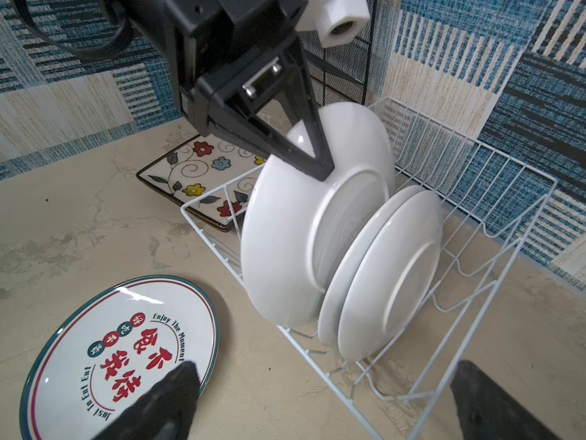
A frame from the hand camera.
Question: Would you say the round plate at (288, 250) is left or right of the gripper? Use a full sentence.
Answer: To grasp the round plate at (288, 250), the jaws have to slide left.

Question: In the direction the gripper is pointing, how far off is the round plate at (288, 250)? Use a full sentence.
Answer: To be level with the round plate at (288, 250), the gripper must still advance 10.1 centimeters.

